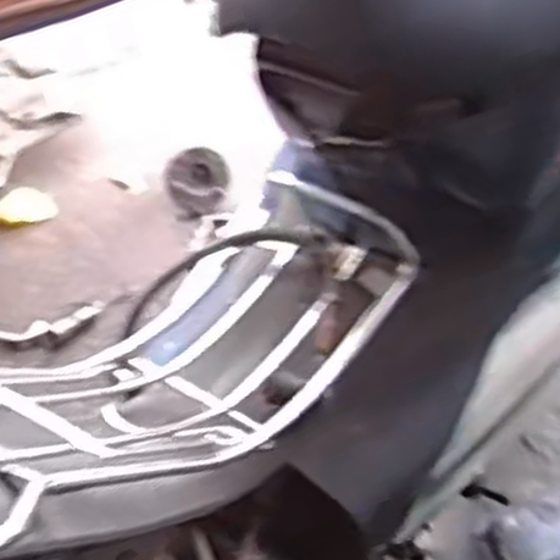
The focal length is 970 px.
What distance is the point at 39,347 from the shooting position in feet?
4.512

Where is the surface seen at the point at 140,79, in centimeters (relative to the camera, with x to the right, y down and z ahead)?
(-24.1, -33.9, 169.9)

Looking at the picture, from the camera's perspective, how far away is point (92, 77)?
68.68 inches

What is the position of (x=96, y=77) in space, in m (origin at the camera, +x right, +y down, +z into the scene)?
(-0.326, -0.354, 1.743)

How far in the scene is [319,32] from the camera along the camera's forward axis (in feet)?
1.709

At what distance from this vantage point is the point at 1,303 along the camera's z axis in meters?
1.402

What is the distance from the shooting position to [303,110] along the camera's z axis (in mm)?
571

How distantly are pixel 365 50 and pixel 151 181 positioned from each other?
119.5 centimetres

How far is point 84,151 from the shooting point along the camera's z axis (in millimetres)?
1739

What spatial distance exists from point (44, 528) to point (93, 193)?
1366mm

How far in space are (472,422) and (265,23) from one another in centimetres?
30.8

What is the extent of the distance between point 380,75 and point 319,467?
0.768 feet

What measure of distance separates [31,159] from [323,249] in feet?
3.960

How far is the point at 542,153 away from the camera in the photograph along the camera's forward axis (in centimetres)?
64.9

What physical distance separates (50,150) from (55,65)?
33.2 centimetres

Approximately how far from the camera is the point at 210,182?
1642 mm

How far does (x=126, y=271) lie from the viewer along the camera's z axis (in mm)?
1496

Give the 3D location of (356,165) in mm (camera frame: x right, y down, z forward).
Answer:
(45, -68, 609)
